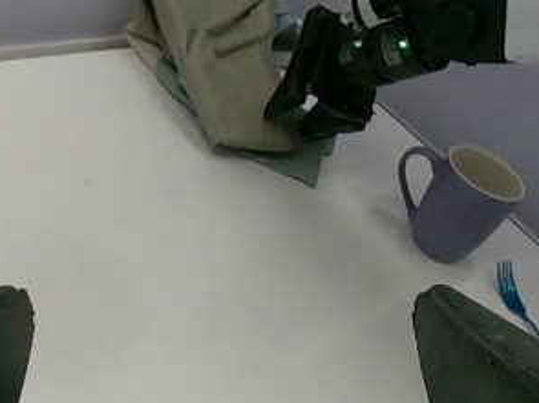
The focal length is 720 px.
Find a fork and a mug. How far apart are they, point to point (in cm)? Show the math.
Fork: pixel (507, 285), depth ≈ 73.4 cm
Mug: pixel (474, 194), depth ≈ 66.8 cm
Offset in the image plane ≈ 10.7 cm
Depth offset = 73.4 − 66.8 = 6.6 cm
Straight-line distance = √(offset in the image plane² + depth offset²) = √(10.7² + 6.6²) = 12.6 cm
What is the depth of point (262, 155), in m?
0.75
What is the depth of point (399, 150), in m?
0.87
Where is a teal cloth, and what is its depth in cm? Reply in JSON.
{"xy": [304, 163], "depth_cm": 76.7}
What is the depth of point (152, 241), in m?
0.60
